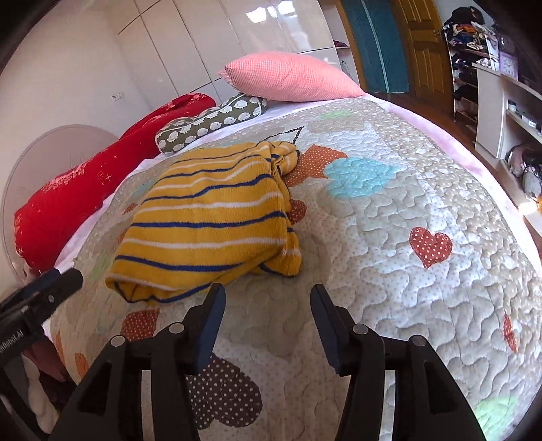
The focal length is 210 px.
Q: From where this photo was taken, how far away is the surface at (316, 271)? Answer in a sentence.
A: The estimated depth of the surface at (316, 271) from the camera is 16.7 cm.
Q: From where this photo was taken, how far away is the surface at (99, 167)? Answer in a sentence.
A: The estimated depth of the surface at (99, 167) from the camera is 58.7 cm.
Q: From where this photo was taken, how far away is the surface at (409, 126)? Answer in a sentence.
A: The estimated depth of the surface at (409, 126) from the camera is 27.2 cm.
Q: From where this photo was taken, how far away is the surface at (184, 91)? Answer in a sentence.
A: The estimated depth of the surface at (184, 91) from the camera is 174.8 cm.
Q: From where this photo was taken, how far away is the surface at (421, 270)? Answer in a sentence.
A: The estimated depth of the surface at (421, 270) from the camera is 12.8 cm.
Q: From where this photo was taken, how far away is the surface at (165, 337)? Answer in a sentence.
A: The estimated depth of the surface at (165, 337) from the camera is 6.7 cm.
